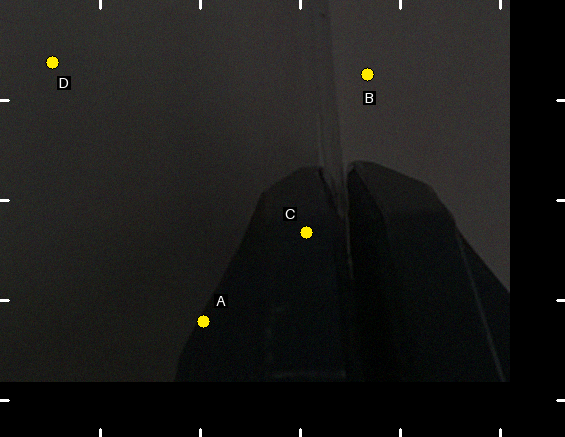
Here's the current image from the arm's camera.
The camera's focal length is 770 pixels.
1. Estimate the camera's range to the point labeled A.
about 67 millimeters
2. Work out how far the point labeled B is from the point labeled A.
about 64 millimeters
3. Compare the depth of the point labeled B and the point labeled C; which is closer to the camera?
the point labeled C
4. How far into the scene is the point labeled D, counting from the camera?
about 124 millimeters
